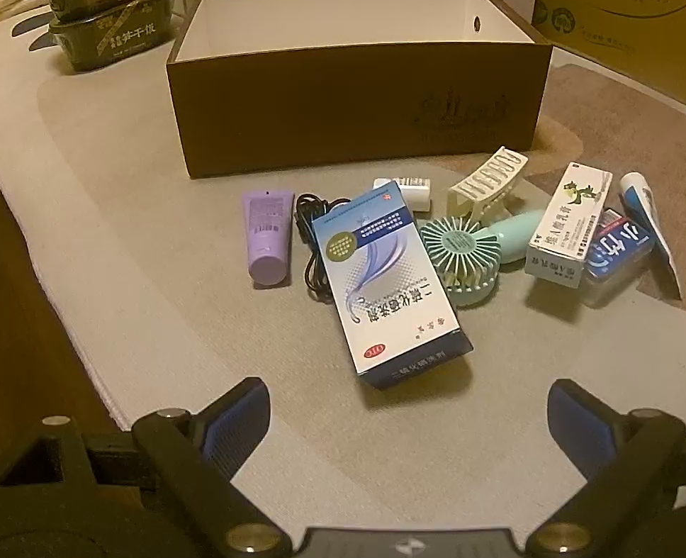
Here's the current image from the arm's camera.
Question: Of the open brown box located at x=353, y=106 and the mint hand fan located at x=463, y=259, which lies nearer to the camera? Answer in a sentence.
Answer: The mint hand fan is the nearer one.

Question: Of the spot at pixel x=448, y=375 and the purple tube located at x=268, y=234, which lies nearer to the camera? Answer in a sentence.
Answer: The spot at pixel x=448, y=375 is the nearer one.

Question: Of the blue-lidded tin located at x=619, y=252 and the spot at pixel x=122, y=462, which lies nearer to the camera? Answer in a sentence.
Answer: The spot at pixel x=122, y=462 is the nearer one.

